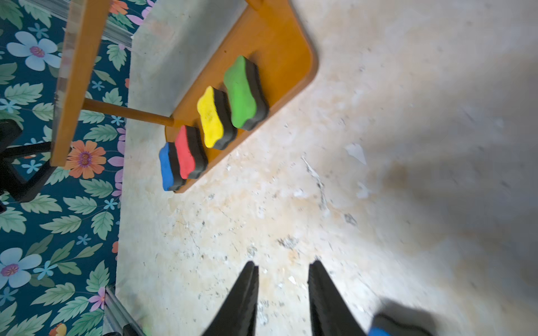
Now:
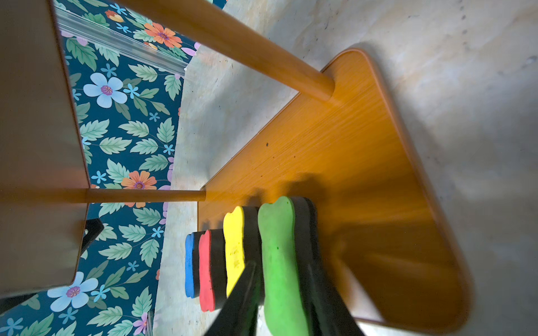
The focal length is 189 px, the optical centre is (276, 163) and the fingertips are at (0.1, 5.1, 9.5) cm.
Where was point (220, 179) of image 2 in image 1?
[187, 100]
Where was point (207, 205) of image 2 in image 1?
[175, 128]
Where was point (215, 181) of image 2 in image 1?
[182, 104]
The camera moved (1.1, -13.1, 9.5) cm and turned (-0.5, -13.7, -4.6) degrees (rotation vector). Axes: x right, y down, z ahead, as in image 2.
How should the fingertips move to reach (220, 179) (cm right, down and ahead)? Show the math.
Match in image 1: (187, 100)
Lens distortion: small, but non-square pixels can throw off triangulation
Depth by eye ≈ 24.7 cm
Right of the camera ≈ -7.4 cm
Down from the camera ≈ 1.9 cm
From the fingertips = (right, down, depth) - fingertips = (-7.4, 1.9, 24.7) - (0.1, 5.1, 9.5) = (-7.5, -3.2, 15.2) cm
If I closed now, would that point be between the fingertips? no
